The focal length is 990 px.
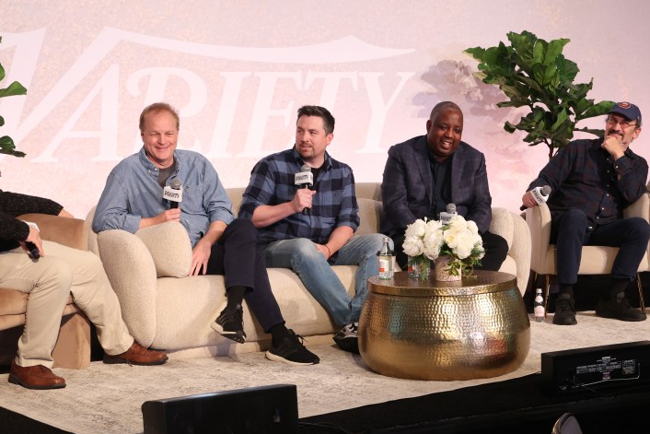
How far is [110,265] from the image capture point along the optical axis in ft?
13.8

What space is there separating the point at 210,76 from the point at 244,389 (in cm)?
330

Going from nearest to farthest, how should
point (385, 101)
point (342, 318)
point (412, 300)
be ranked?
point (412, 300)
point (342, 318)
point (385, 101)

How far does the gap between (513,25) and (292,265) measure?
3196mm

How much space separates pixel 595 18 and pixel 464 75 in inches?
49.8

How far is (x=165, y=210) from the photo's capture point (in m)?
4.53

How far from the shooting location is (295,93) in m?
6.15

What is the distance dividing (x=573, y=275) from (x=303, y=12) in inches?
92.3

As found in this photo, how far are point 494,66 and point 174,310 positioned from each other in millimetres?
3105

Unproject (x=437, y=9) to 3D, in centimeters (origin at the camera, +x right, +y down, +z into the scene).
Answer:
(75, -138, 664)

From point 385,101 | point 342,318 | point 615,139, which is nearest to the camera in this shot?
point 342,318

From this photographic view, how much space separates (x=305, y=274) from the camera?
4.49 metres

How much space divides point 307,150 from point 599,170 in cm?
170

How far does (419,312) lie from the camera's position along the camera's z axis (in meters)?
3.75

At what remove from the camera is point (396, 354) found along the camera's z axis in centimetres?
381

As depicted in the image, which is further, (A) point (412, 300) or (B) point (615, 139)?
(B) point (615, 139)

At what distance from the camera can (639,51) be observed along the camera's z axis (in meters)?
7.48

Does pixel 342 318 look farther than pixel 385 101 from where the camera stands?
No

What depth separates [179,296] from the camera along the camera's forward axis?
424 centimetres

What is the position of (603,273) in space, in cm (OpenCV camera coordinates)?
(149, 30, 528)

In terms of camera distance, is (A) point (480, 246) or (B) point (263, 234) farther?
(B) point (263, 234)

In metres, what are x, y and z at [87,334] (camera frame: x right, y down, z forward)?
(-1.00, 0.49, 4.19)

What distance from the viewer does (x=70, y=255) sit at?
13.2ft
